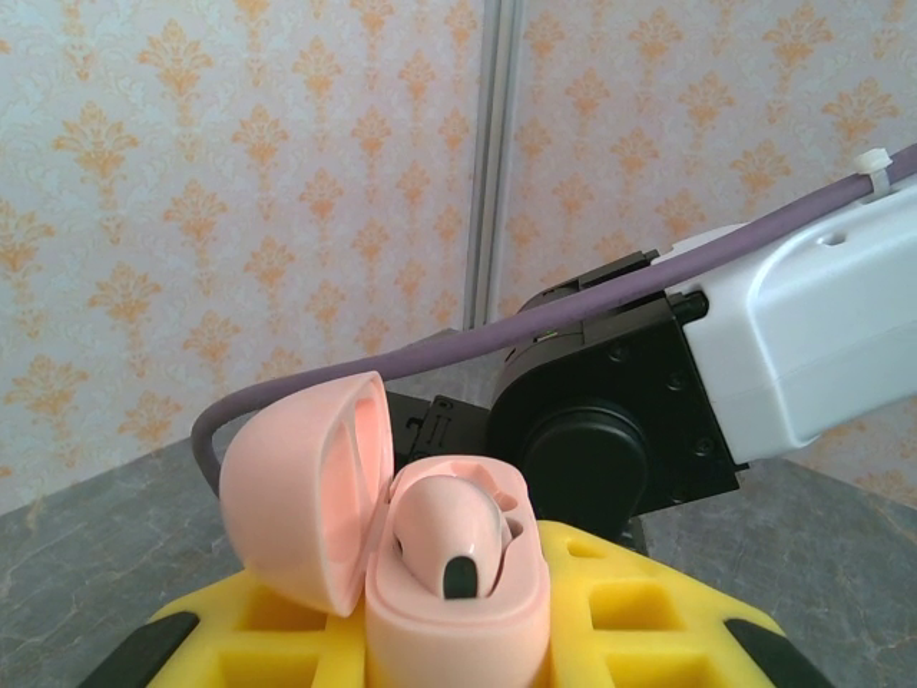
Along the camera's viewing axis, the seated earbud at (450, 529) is 0.06 meters out.
